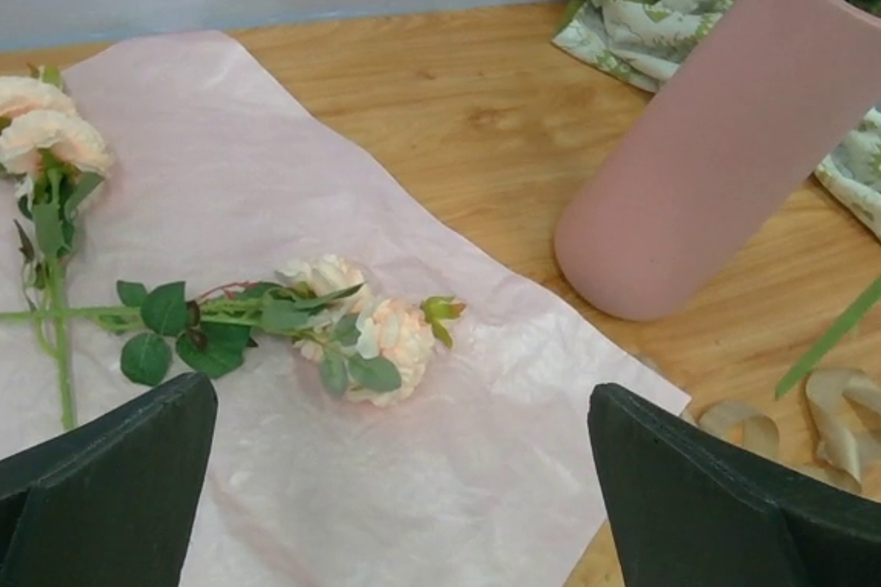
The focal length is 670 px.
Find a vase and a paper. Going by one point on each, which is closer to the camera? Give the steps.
Vase: at (801, 57), depth ≈ 33.9 cm
Paper: at (398, 521), depth ≈ 42.5 cm
Comparison: 33.9 < 42.5
Closer to the camera: vase
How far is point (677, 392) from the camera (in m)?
0.482
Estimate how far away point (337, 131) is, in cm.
57.7
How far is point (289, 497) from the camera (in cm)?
41.9
